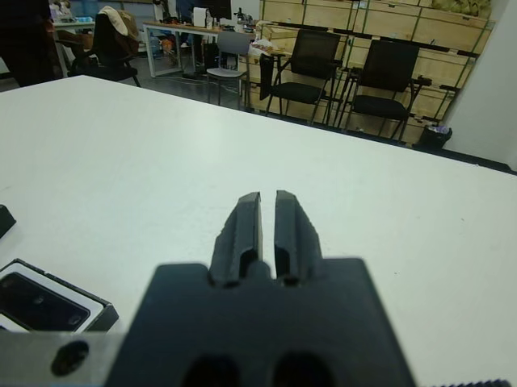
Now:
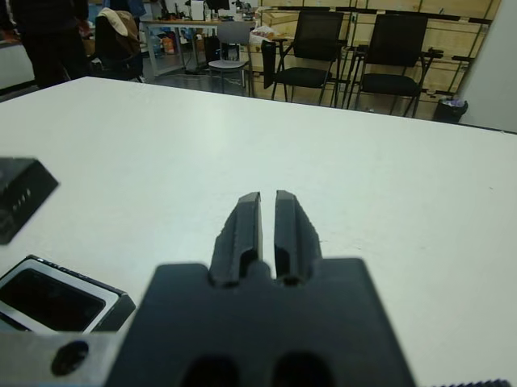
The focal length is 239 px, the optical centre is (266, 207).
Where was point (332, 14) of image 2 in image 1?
[329, 35]
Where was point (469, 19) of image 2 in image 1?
[458, 52]
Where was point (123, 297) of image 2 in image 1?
[107, 307]
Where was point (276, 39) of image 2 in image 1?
[275, 54]
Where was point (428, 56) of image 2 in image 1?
[417, 83]
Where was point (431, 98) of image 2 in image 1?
[418, 123]
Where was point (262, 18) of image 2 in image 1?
[263, 32]
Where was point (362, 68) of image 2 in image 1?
[354, 89]
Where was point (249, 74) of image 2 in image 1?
[246, 84]
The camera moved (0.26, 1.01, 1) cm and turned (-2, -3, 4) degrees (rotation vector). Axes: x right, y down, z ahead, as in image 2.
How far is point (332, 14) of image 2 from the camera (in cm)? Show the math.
Same point in image 1: (329, 35)
Lens distortion: small
Without the rotation = (329, 35) rotated by (2, 3, -4) degrees = (331, 15)
Parallax in x = 331 − 332 = -1 px, too small to triangulate
Depth ≈ 212.8 cm
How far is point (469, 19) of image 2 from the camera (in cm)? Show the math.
Same point in image 1: (458, 52)
Lens distortion: too large to triangulate
Depth ≈ 181.4 cm
